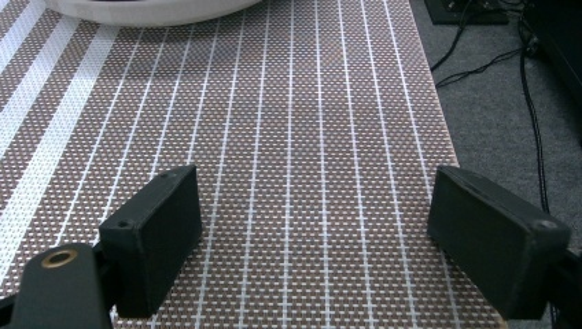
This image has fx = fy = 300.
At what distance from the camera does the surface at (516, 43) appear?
Its depth is about 111.9 centimeters.
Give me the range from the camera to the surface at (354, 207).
It's about 10.7 centimeters away.
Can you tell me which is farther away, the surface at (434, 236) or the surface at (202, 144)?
I'd go with the surface at (202, 144).
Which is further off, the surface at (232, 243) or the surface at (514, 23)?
the surface at (514, 23)
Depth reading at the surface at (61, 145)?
I'd estimate 11.9 centimeters.
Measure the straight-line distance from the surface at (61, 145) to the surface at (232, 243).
Around 8.3 centimeters.
